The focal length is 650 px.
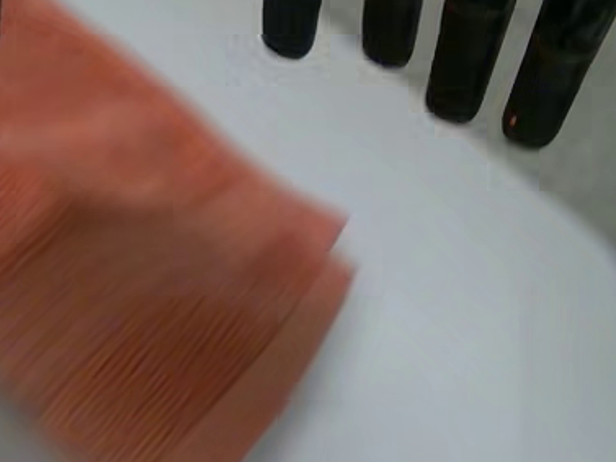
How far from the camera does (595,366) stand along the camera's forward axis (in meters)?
0.42

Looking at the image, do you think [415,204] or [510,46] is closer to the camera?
[415,204]

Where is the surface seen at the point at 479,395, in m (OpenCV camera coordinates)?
(0.083, 0.080, 0.313)

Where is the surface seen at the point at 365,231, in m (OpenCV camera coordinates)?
(0.031, 0.000, 0.360)

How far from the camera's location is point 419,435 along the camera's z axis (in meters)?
0.27

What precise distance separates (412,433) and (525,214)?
1.098 feet

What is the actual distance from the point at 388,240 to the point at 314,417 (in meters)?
0.15

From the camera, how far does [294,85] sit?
45.7 cm

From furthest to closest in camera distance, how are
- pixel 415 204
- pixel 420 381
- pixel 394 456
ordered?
1. pixel 415 204
2. pixel 420 381
3. pixel 394 456

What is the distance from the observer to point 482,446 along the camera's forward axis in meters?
0.29

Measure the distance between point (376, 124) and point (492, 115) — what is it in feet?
0.61

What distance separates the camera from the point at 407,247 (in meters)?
0.38

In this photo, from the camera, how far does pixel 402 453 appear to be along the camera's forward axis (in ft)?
0.82

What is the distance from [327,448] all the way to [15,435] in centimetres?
11.0

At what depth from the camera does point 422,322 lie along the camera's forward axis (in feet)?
1.07

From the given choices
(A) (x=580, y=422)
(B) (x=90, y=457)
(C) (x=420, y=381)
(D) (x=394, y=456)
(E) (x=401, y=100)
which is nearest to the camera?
(B) (x=90, y=457)

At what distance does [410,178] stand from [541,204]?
0.21 m

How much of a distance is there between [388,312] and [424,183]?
0.17 metres

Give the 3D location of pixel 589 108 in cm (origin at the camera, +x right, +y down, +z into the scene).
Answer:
(25.5, -11.1, 60.5)

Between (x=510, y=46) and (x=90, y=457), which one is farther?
(x=510, y=46)

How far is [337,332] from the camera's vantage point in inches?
11.05

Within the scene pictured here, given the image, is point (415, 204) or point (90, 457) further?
point (415, 204)

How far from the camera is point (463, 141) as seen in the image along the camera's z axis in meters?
0.60
